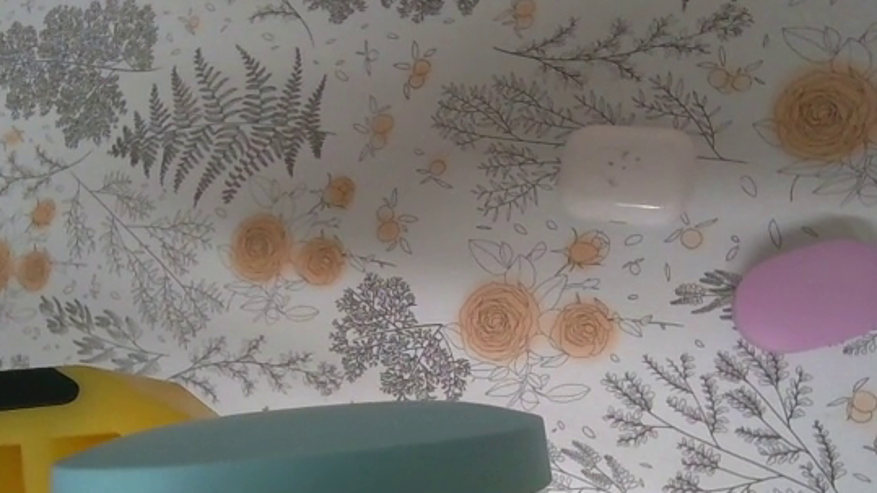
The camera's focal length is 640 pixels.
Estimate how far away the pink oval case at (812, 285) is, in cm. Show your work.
Real size ≈ 4.0 cm
Opposite edges: (804, 248), (826, 345)
Size in pixels = sqrt((826 - 804)^2 + (345 - 248)^2) = 99 px
Distance = focal length * real size / size in pixels = 640 * 4.0 / 99 = 25.9 cm
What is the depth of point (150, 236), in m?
0.40
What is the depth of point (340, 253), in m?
0.35
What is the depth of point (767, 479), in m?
0.27
